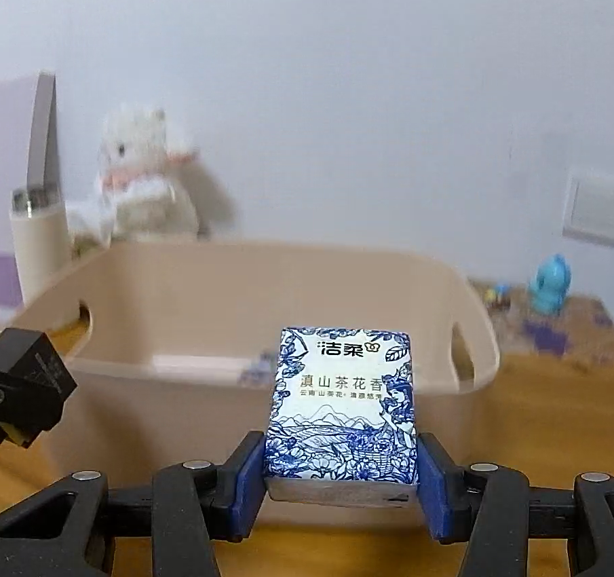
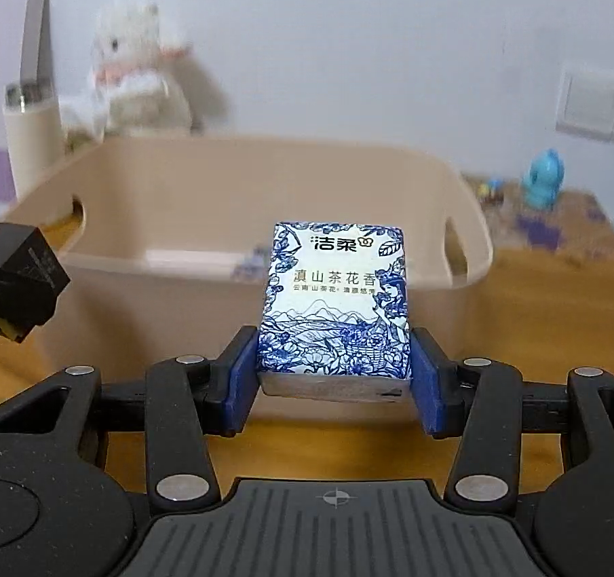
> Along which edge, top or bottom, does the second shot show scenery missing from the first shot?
Bottom
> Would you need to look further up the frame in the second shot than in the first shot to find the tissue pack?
Yes
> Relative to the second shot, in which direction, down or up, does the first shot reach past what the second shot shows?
Up
